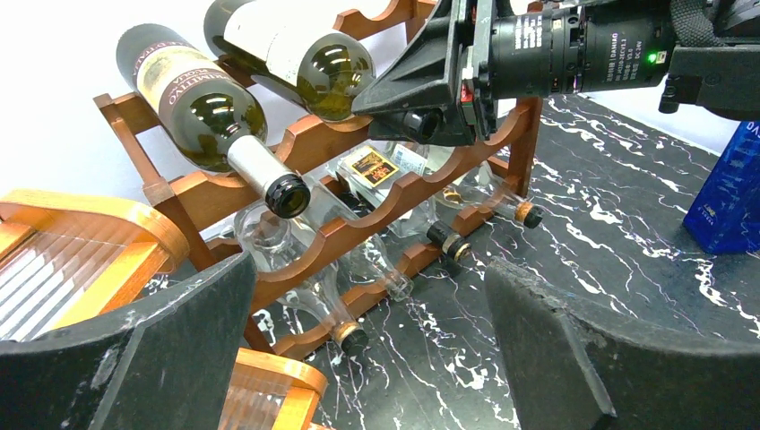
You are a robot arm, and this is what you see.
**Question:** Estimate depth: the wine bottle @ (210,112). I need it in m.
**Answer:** 0.288

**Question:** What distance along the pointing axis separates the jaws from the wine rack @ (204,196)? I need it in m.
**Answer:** 0.099

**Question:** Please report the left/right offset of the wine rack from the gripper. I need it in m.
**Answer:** left 0.113

